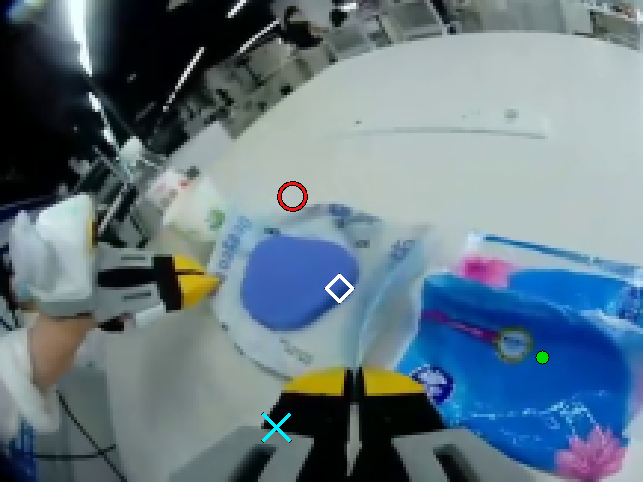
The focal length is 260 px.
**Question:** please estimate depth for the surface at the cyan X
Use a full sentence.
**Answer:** The camera sees the surface at the cyan X at a depth of 0.065 m.

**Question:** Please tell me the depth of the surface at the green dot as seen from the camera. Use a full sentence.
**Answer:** Seen from the camera, the surface at the green dot lies at a depth of 0.070 m.

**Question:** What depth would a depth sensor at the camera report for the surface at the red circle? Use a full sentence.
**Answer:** The z-distance from the camera to the surface at the red circle is 0.288 m.

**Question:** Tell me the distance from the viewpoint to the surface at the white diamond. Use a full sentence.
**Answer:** The distance from the camera to the surface at the white diamond comes out to 0.159 m.

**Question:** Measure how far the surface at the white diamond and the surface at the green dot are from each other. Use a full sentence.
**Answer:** The surface at the white diamond and the surface at the green dot sit about 0.121 m from each other.

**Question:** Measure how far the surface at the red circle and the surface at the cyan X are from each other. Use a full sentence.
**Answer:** In the real scene, the surface at the red circle and the surface at the cyan X are separated by 0.248 m, point to point.

